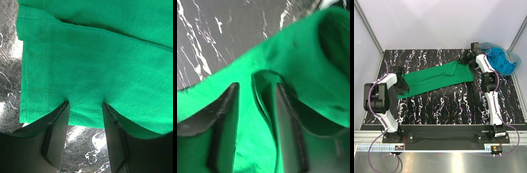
Give me the side offset to the green cloth near (310,57), measured from the fingertips. Measure in m.
0.030 m to the right

